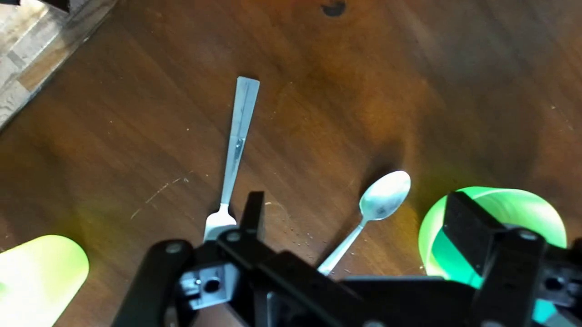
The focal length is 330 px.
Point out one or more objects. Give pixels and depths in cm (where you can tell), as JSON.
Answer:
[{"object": "teal cup", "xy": [454, 259]}, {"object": "yellow-green bowl", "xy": [541, 209], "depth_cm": 26.8}, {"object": "metal spoon", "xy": [386, 195], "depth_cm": 30.8}, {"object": "fork", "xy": [238, 132], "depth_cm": 29.2}]

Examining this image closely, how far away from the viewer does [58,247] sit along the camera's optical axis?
29.0 cm

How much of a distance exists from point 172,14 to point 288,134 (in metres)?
0.135

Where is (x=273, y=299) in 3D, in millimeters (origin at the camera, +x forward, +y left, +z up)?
(93, 5, -37)

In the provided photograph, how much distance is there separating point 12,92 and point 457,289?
1.133 ft

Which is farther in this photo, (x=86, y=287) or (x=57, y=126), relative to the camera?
(x=86, y=287)

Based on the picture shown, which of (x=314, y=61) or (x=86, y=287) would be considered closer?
(x=314, y=61)

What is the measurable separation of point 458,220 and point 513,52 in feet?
0.728

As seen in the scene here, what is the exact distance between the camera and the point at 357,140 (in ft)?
0.986

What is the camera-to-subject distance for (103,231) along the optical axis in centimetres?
30.8

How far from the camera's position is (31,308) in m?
0.238

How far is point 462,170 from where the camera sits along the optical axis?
1.023 ft

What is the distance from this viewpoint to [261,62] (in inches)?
11.06

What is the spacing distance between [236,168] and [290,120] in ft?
0.212

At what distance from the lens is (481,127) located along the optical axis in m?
0.303

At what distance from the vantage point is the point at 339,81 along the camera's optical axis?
28.8 centimetres

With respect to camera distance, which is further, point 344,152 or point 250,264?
point 344,152

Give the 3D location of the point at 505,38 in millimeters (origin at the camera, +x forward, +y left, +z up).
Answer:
(287, -182, 109)
